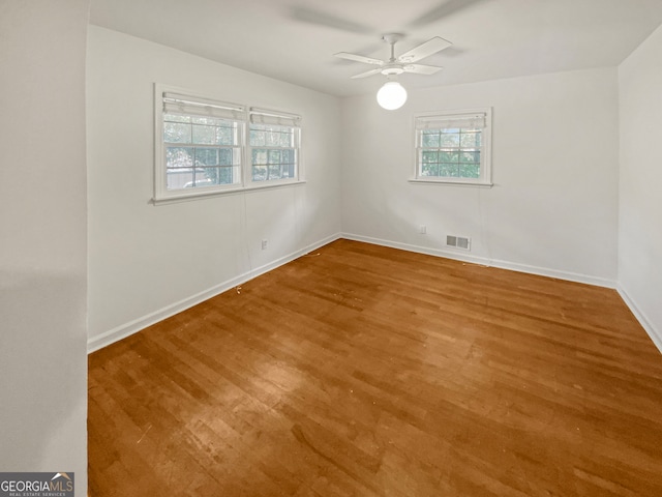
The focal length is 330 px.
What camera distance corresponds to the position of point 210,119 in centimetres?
334

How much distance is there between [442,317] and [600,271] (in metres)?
2.19

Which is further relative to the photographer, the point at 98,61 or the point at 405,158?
the point at 405,158

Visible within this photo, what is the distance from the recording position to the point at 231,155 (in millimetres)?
3646

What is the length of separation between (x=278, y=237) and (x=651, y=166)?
3.77m

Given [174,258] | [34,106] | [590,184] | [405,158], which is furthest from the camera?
[405,158]

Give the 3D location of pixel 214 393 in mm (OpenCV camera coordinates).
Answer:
(-736, 919, 2088)

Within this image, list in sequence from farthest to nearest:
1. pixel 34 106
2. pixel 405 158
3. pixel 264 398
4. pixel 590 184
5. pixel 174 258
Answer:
pixel 405 158 > pixel 590 184 > pixel 174 258 > pixel 264 398 > pixel 34 106

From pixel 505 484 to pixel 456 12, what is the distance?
2741 millimetres

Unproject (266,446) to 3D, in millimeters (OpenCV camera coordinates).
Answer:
(-334, 1022, 1703)

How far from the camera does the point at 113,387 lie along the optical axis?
2131 mm

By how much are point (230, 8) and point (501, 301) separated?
3.44 meters

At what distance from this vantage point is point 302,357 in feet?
8.13

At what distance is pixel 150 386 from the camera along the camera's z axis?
215 cm

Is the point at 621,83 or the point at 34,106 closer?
the point at 34,106

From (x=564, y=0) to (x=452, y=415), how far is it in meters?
2.62

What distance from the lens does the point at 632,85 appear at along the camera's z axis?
9.96 feet

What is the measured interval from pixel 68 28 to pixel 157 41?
7.82ft

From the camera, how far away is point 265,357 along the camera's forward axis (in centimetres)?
247

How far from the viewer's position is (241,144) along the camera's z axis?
12.0ft

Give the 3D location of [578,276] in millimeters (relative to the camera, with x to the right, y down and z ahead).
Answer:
(2928, 336, 3902)

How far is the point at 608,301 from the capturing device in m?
3.38

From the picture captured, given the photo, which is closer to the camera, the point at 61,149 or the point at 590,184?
the point at 61,149
